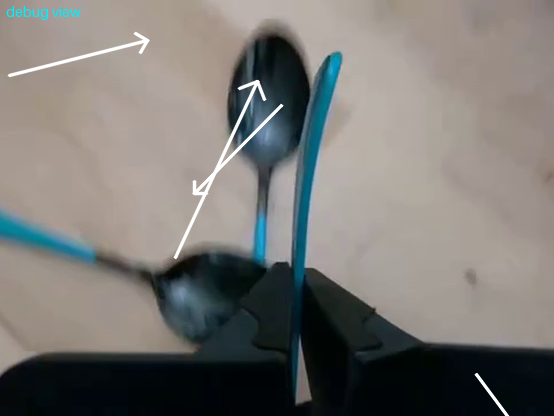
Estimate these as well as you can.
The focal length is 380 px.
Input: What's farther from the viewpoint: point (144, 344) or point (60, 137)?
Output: Point (60, 137).
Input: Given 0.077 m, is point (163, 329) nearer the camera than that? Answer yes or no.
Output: No.
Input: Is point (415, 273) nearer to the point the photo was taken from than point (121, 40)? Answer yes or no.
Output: Yes.
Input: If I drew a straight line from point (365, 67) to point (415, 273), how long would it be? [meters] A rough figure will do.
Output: 0.12 m.
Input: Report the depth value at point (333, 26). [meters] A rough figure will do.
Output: 0.22 m.
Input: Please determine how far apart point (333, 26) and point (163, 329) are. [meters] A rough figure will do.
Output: 0.19 m.
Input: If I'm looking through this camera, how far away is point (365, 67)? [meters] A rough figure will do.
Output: 0.21 m.
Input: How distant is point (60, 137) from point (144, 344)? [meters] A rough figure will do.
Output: 0.12 m.
